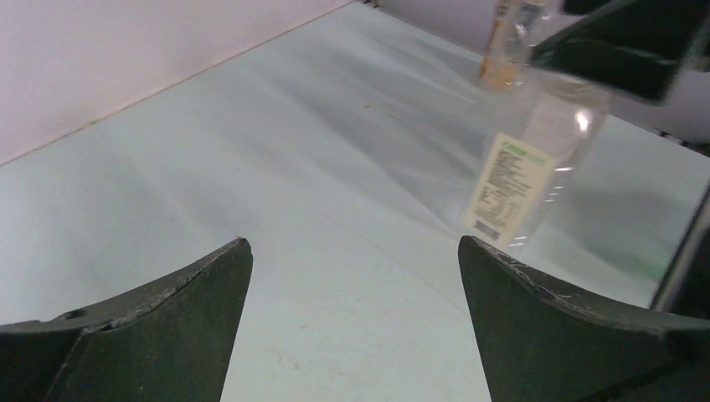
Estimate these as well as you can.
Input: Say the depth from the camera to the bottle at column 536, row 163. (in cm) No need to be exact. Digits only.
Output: 29
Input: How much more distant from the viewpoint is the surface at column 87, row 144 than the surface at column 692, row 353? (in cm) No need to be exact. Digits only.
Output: 47
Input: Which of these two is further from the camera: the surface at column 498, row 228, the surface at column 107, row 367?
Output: surface at column 498, row 228
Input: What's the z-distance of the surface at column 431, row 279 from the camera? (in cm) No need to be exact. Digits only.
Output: 39
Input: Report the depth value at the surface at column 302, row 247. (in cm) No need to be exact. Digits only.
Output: 41
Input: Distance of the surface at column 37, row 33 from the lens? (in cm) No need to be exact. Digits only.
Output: 45
